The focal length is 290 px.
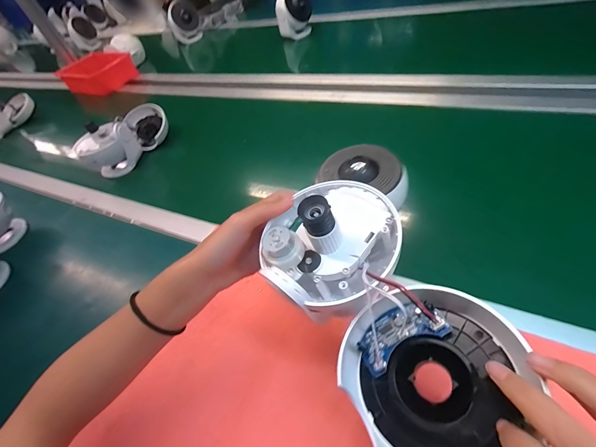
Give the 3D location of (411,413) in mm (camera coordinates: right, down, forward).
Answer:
(77, 129, 200)

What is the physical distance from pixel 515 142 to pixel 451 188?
0.134 metres

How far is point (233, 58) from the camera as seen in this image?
1.384 m

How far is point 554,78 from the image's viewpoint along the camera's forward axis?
1.977 feet

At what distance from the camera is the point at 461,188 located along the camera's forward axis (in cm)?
61.0

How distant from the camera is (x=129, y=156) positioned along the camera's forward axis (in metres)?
0.674

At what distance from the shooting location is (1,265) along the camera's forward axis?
0.545m

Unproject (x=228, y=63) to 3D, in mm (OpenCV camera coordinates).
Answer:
(-330, -762, 1399)

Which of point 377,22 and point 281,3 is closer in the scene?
point 281,3

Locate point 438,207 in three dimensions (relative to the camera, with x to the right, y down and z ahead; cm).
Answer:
(30.1, -3.5, 62.9)

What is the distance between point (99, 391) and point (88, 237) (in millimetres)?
382

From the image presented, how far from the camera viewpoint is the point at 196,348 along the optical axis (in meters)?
0.370

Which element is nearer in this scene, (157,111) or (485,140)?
(485,140)

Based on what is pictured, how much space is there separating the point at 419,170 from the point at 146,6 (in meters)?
2.101

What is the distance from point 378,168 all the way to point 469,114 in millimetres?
339

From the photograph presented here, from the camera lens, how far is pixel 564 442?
0.140 metres

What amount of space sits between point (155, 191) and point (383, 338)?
896 millimetres

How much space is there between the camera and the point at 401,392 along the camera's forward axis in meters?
0.208

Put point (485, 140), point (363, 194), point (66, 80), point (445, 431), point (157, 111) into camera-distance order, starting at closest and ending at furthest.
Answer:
1. point (445, 431)
2. point (363, 194)
3. point (485, 140)
4. point (157, 111)
5. point (66, 80)

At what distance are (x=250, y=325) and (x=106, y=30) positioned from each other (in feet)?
6.518

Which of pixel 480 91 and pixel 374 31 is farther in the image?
pixel 374 31

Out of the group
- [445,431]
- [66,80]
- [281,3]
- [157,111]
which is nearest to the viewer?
[445,431]

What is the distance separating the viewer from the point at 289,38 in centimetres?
101.8
